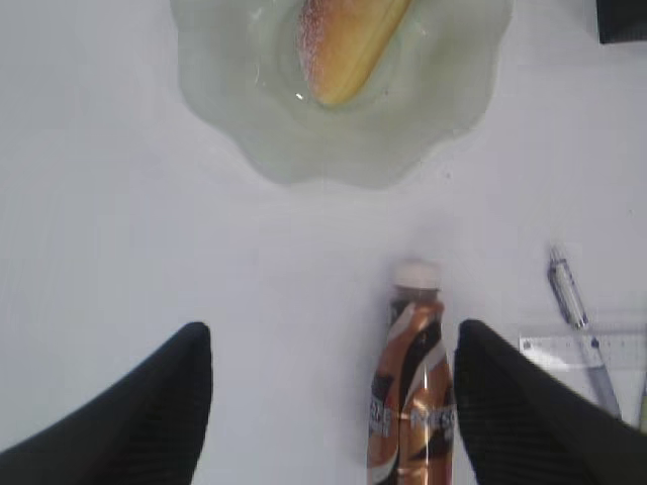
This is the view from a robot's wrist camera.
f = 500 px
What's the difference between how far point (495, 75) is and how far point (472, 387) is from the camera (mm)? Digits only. 271
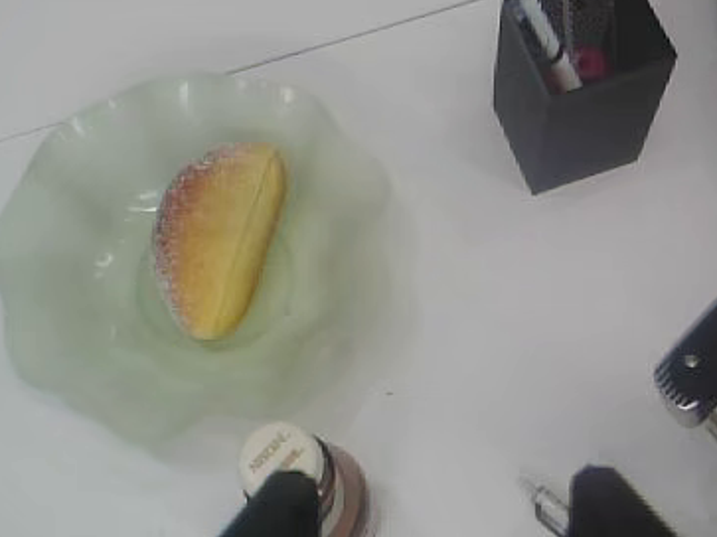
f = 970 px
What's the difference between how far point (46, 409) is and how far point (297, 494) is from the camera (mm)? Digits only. 453
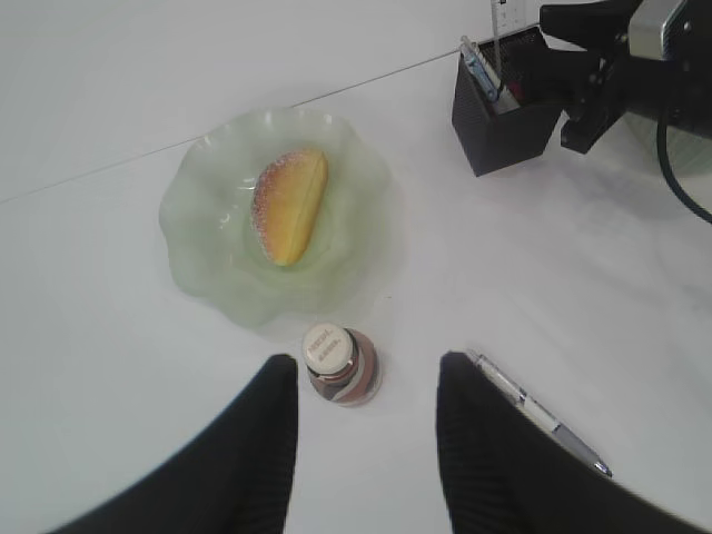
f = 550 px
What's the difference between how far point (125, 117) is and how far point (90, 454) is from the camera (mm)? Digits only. 122
